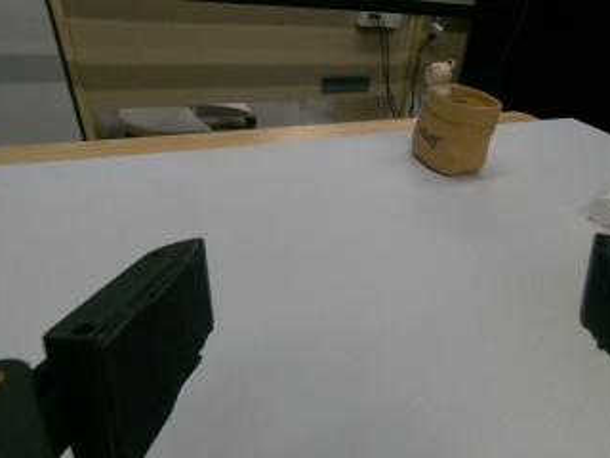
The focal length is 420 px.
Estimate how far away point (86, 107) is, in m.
1.251
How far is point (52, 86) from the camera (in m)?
1.172
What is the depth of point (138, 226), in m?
0.309
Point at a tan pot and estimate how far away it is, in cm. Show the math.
Location: (454, 128)
Edge pixels: (419, 118), (488, 141)
Size in pixels = sqrt((488 - 419)^2 + (141 - 118)^2) = 73 px
Physical size: about 7.4 cm
Depth = focal length * physical size / size in pixels = 420 * 7.4 / 73 = 42.6 cm
